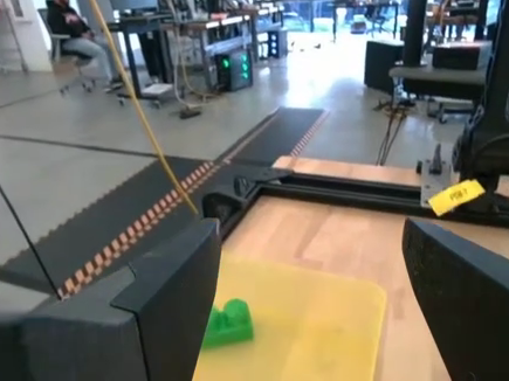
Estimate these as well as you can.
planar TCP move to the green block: left: 6 centimetres and down: 23 centimetres
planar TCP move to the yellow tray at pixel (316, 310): right: 3 centimetres and down: 24 centimetres
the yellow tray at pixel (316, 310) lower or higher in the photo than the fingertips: lower
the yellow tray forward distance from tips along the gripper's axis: 25 centimetres
